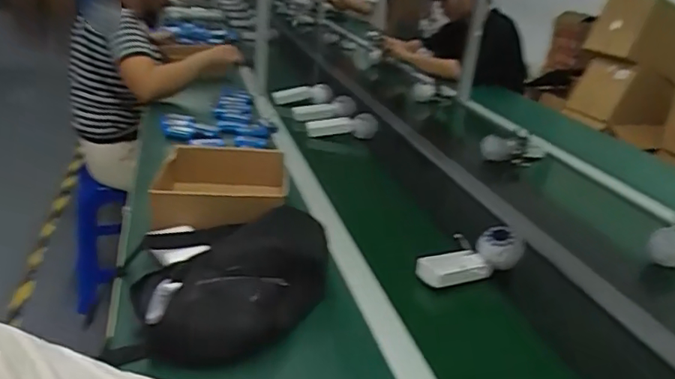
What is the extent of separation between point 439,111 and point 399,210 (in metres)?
0.504

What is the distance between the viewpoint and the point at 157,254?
766mm

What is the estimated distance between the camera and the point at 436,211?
1529mm

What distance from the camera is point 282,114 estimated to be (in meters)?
1.720

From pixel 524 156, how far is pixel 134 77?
135.2cm

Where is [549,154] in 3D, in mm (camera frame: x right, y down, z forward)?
(492, -81, 1263)

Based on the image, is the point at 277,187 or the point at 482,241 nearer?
the point at 482,241

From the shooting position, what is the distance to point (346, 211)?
1.584m

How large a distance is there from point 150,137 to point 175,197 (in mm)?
505

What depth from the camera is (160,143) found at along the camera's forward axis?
4.165 feet

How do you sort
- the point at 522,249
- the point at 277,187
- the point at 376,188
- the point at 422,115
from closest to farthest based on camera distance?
the point at 522,249
the point at 277,187
the point at 376,188
the point at 422,115

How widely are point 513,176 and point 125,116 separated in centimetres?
129.7

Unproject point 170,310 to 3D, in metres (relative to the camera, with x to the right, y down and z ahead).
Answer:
(-0.188, 0.137, 0.615)

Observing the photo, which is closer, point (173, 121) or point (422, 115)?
point (173, 121)

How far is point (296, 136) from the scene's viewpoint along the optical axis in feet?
5.088

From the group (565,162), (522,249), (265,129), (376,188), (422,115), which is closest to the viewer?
(522,249)

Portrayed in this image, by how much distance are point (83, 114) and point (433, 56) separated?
138.7 cm

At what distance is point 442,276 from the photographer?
0.753 meters

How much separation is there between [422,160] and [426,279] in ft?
2.263

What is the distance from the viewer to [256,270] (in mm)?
670

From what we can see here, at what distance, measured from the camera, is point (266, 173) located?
1.022m

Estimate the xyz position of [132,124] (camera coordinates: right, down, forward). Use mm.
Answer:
(-694, -220, 1842)

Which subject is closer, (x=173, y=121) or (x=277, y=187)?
(x=277, y=187)
